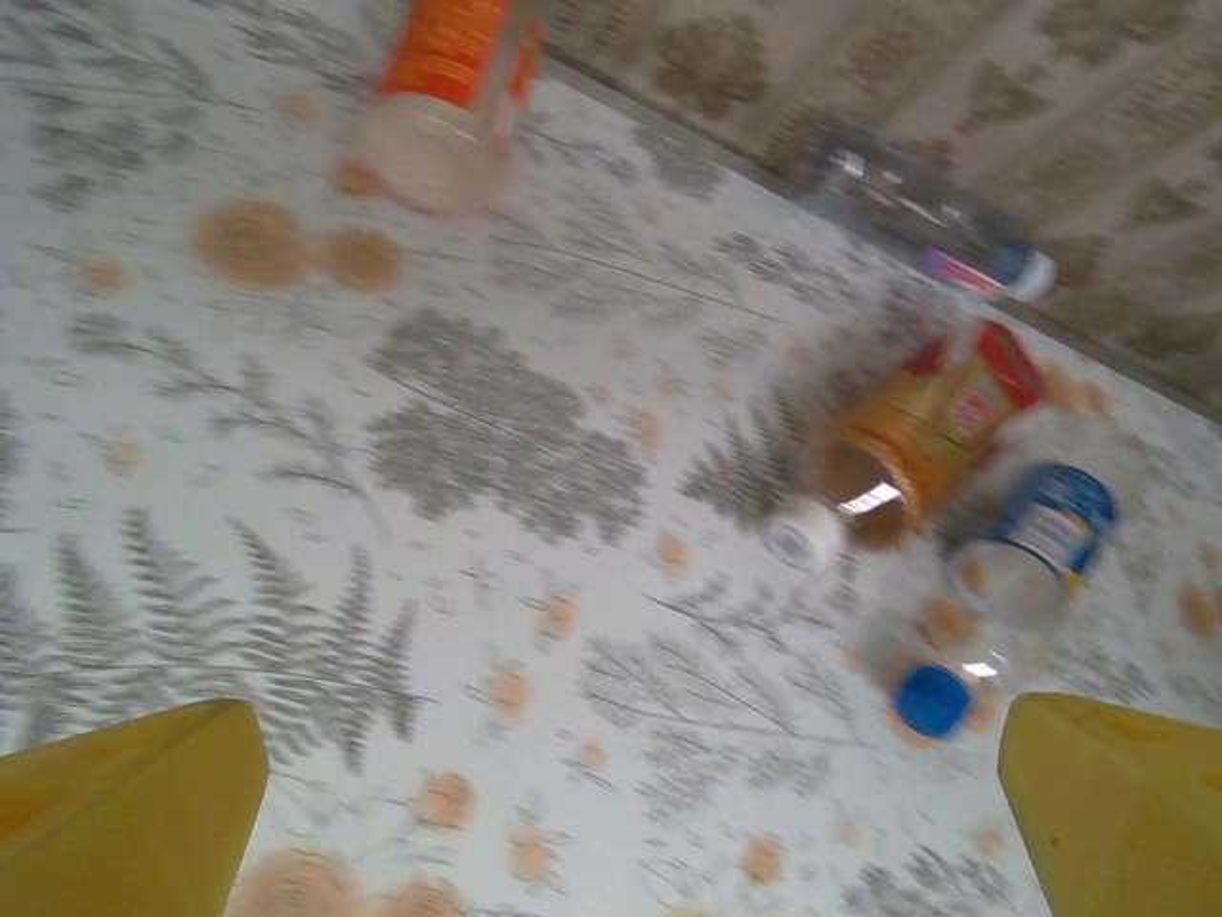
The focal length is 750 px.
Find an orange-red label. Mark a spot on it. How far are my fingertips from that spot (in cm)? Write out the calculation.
Where the fingertips would meet: at (631, 732), depth ≈ 9.4 cm
Orange-red label: at (443, 56), depth ≈ 28.2 cm
Ahead = object depth - fingertip depth = 28.2 - 9.4 = 18.8 cm
Right of the fingertips ≈ -6.8 cm
Down from the fingertips ≈ -18.8 cm
Total distance = √(ahead² + right² + down²) = √(18.8² + (-6.8)² + (-18.8)²) = 27.4 cm
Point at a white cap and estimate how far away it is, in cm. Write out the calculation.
Location: (804, 533)
Opposite edges: (779, 507), (831, 558)
Apparent size = √((831 - 779)² + (558 - 507)²) = 73 px
Physical size ≈ 3.0 cm
Depth = focal length × physical size / apparent size = 750 × 3.0 / 73 = 30.8 cm
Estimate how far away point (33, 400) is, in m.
0.241
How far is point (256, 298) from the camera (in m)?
0.283
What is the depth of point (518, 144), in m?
0.361
